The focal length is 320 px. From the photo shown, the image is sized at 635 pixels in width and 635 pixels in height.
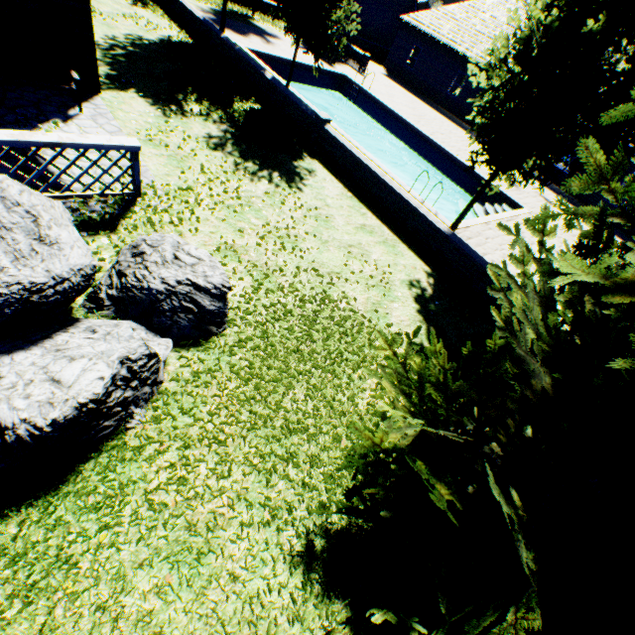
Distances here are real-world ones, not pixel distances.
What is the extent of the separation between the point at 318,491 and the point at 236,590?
4.12 ft

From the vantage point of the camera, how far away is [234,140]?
9.19m

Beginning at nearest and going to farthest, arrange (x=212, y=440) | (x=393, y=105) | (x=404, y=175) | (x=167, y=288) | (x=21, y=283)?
(x=21, y=283) < (x=212, y=440) < (x=167, y=288) < (x=404, y=175) < (x=393, y=105)

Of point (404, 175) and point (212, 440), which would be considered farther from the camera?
point (404, 175)

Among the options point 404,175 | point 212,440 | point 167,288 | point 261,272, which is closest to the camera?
point 212,440

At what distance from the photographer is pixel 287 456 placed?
405cm

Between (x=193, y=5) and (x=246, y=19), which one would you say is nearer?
(x=193, y=5)

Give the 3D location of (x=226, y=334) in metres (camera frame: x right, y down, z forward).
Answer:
(-1.39, 0.27, 4.87)

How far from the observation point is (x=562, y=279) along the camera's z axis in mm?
2086

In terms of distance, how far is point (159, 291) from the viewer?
4.30 meters

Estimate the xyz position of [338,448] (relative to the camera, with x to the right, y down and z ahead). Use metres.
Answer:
(0.29, 1.79, 4.33)

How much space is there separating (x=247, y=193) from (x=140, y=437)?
5943 mm

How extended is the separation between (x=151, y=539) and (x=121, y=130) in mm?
8457

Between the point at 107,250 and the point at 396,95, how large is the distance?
24491mm

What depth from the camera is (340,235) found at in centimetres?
796

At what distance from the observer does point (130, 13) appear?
13.2m

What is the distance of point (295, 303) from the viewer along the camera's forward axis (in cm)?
589

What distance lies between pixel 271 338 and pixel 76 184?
4.71 meters

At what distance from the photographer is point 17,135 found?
4.50 meters

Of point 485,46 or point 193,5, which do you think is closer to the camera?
point 193,5

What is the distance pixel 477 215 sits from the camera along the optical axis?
15312 mm

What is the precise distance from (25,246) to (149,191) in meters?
3.56

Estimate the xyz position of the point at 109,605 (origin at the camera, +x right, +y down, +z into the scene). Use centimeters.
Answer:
(-179, 248, 273)
